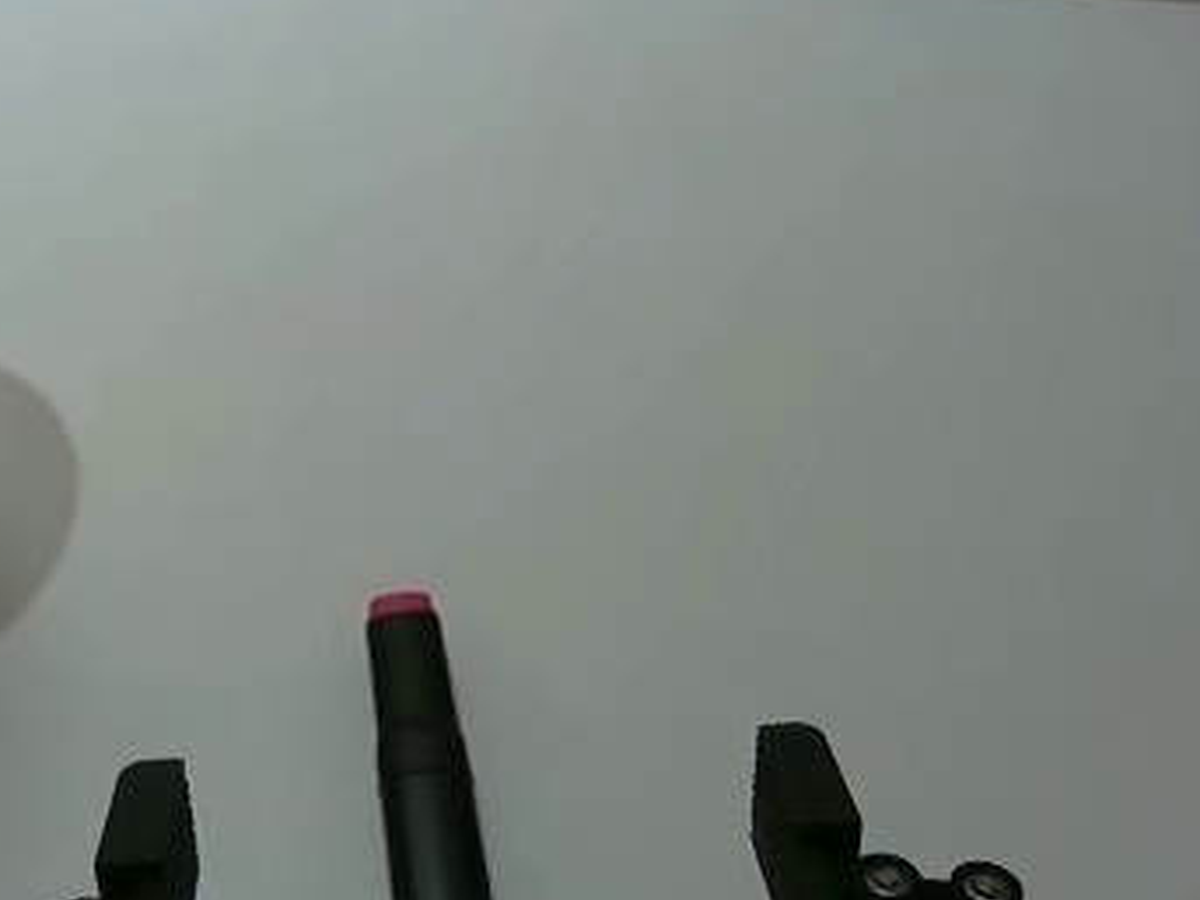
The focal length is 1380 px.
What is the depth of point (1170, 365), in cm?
35.1
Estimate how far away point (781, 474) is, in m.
0.33
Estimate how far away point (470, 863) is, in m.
0.25
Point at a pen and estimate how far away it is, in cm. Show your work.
Location: (432, 817)
Edges: (386, 839), (476, 826)
Size in pixels = √((476 − 386)² + (839 − 826)²) = 91 px
True size ≈ 1.7 cm
Distance = focal length × true size / size in pixels = 1380 × 1.7 / 91 = 25.8 cm
